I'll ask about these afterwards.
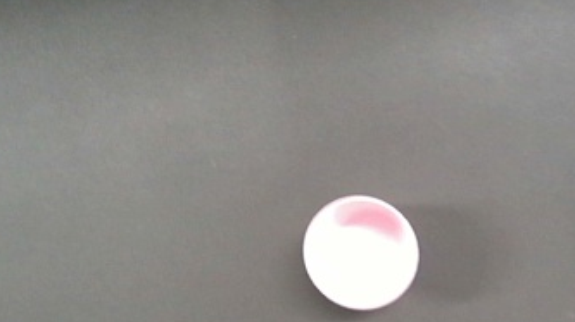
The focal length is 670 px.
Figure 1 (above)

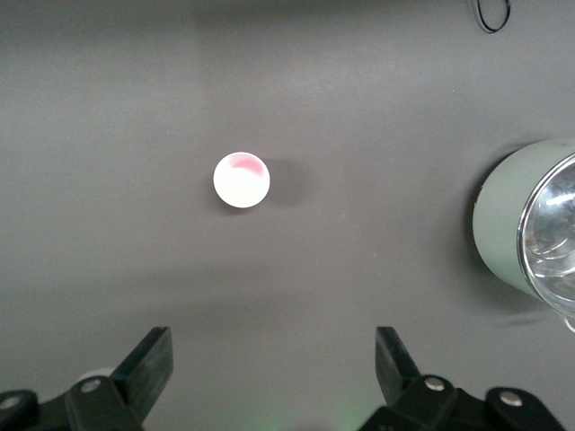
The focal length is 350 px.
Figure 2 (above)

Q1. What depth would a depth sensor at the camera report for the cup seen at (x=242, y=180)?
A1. It's 51.8 cm away.

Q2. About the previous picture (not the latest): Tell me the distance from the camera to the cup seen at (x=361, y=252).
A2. Around 50.0 cm.

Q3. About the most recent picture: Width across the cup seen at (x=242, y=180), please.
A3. Around 8.1 cm, I'd say.

